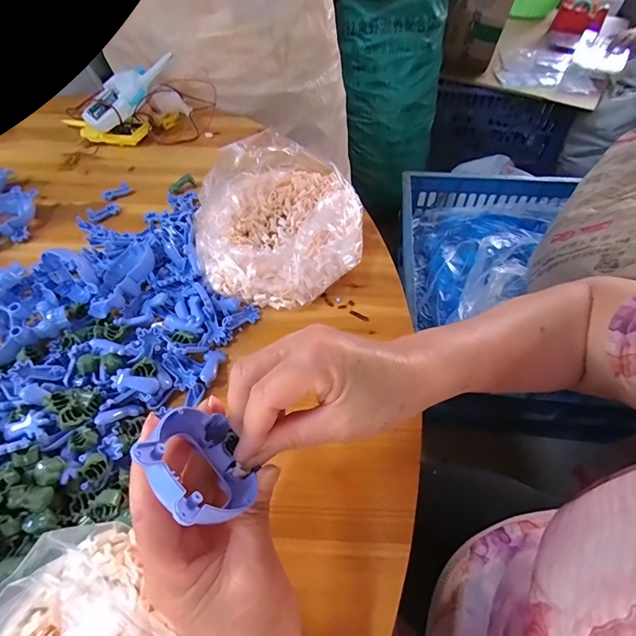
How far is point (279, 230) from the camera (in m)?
0.388
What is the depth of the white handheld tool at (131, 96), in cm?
58.6
